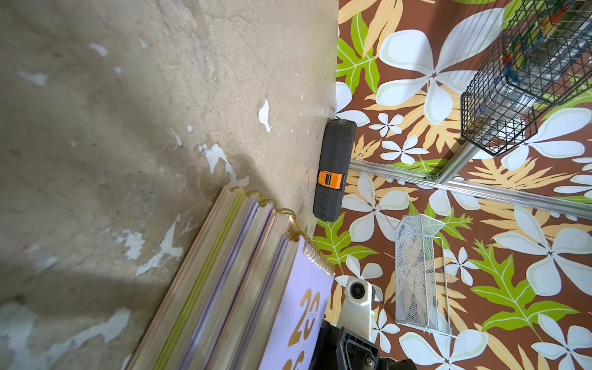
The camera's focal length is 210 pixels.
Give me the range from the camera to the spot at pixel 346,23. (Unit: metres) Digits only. 0.438
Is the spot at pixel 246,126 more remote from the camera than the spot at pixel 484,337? No.
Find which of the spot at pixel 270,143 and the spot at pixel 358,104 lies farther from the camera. spot at pixel 358,104
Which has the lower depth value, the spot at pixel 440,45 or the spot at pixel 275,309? spot at pixel 275,309
